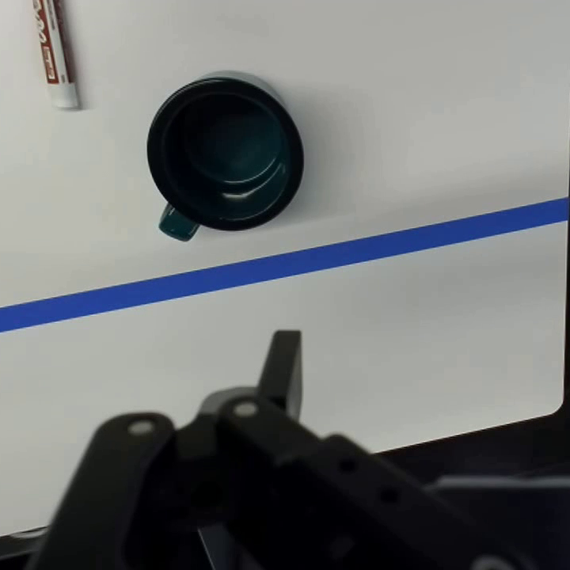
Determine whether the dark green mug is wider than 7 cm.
Yes
